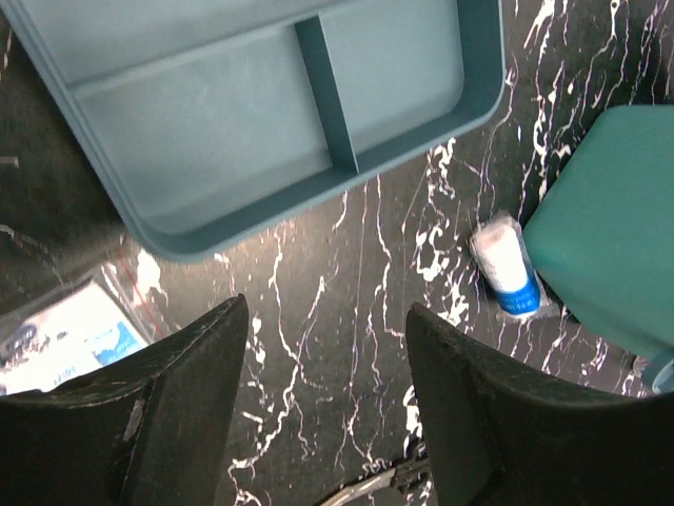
Operator: Find the depth of the surface at (397, 38). [inches] Tell me briefly.
Robot: From where the picture was taken, the surface at (397, 38) is about 8.7 inches away.
Operator: Find the depth of the surface at (430, 188). [inches] Tell me briefly.
Robot: From where the picture was taken, the surface at (430, 188) is about 10.7 inches away.
Operator: Find the depth of the surface at (310, 170). [inches] Tell me briefly.
Robot: From where the picture was taken, the surface at (310, 170) is about 8.7 inches away.
Operator: Find the depth of the surface at (506, 253). [inches] Tell me briefly.
Robot: From where the picture was taken, the surface at (506, 253) is about 11.4 inches away.
Operator: Find the depth of the surface at (445, 248). [inches] Tell me briefly.
Robot: From where the picture was taken, the surface at (445, 248) is about 11.7 inches away.
Operator: Find the depth of the surface at (60, 26). [inches] Tell me briefly.
Robot: From where the picture was taken, the surface at (60, 26) is about 6.0 inches away.
